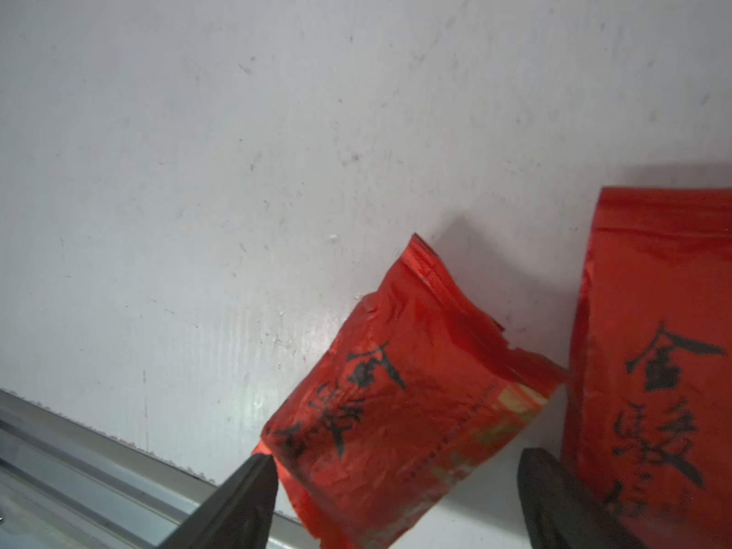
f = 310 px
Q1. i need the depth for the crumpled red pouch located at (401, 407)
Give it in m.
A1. 0.078

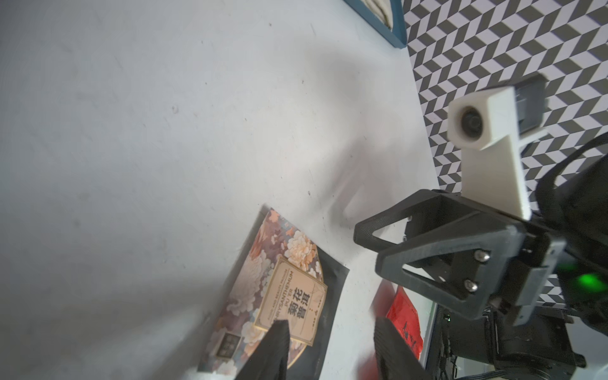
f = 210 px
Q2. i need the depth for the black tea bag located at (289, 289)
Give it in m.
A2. 0.135

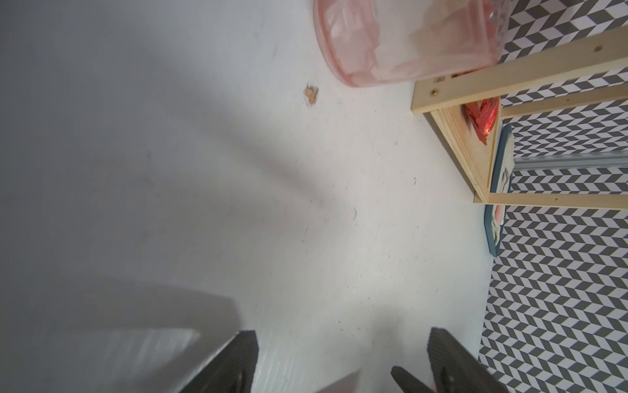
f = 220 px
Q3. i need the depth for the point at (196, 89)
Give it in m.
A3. 0.084

